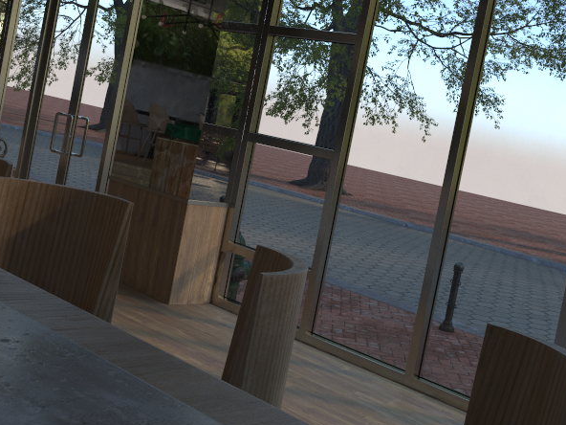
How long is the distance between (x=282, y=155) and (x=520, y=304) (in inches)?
89.3

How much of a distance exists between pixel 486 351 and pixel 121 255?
1.42m

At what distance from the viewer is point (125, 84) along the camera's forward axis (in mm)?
7847

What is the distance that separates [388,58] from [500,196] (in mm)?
1312

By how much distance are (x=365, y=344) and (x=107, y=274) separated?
9.99 ft

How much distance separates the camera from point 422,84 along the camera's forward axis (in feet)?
17.8

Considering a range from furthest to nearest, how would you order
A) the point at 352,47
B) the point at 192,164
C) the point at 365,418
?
the point at 192,164 > the point at 352,47 > the point at 365,418

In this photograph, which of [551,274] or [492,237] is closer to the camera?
[551,274]

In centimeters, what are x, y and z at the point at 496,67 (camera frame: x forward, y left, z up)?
(500, -128, 88)

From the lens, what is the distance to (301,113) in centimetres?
621

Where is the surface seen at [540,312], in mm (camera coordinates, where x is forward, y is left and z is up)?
(4687, -1455, -573)

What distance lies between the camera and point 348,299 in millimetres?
5759

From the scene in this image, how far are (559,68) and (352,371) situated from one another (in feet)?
7.48

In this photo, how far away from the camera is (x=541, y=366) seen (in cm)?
172

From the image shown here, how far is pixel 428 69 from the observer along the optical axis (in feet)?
17.7

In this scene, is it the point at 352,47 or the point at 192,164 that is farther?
the point at 192,164

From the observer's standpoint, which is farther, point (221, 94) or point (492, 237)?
point (221, 94)

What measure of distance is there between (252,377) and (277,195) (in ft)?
14.2

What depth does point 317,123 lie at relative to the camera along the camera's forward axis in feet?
19.9

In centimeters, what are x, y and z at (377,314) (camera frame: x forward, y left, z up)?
(557, -62, -67)

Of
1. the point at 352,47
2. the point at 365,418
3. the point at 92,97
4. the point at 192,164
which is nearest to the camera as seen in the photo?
the point at 365,418

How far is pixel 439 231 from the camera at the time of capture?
517 cm

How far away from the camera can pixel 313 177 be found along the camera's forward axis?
6.08 meters
